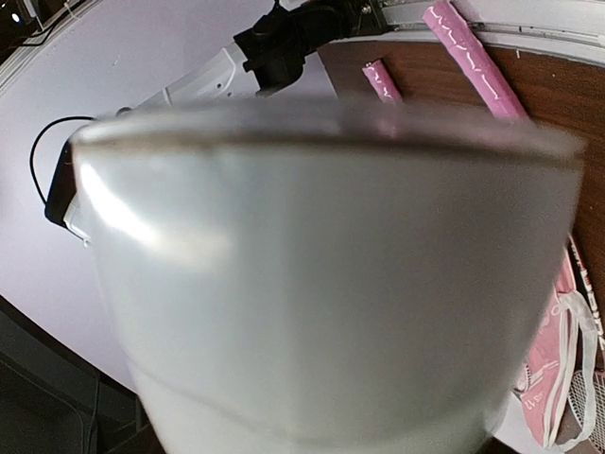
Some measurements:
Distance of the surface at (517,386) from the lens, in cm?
Roughly 48.5 centimetres from the viewpoint.

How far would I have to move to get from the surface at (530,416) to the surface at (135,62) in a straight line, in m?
It's about 1.035 metres.

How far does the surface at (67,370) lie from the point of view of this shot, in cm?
Estimated at 206.8 centimetres.

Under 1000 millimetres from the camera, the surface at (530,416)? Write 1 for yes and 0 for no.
1

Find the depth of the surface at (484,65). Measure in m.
About 0.199 metres.

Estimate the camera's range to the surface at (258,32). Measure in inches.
It's roughly 11.9 inches from the lens.

